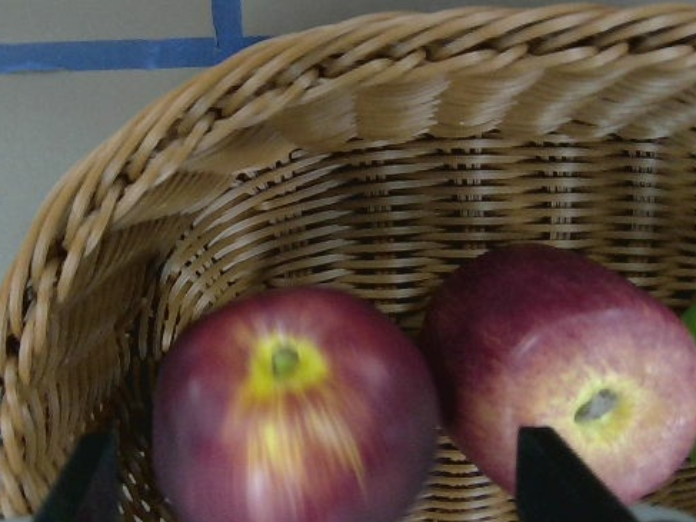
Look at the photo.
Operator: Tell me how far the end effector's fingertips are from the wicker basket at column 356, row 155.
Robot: About 102 millimetres from the wicker basket at column 356, row 155.
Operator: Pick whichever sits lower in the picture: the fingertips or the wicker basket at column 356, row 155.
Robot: The fingertips are lower in the picture.
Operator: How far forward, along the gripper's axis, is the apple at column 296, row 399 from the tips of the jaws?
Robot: 8 millimetres.
